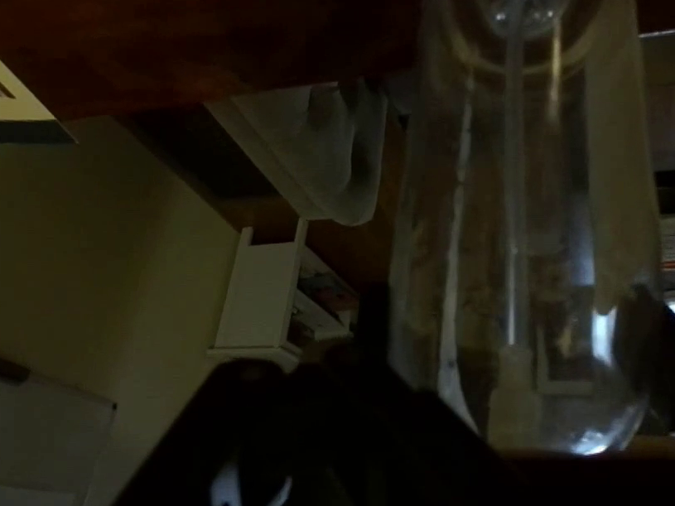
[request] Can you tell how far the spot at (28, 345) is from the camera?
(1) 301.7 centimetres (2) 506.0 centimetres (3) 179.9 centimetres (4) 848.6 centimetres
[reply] 3
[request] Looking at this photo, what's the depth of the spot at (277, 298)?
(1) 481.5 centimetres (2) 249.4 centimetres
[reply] 2
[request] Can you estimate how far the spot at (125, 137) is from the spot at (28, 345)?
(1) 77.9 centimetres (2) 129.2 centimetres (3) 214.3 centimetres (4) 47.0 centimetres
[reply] 1
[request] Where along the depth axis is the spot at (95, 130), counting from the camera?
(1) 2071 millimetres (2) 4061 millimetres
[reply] 1
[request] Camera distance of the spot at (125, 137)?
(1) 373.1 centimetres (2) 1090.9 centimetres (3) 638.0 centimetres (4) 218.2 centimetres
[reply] 4
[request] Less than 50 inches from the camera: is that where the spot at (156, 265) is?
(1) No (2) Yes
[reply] 1
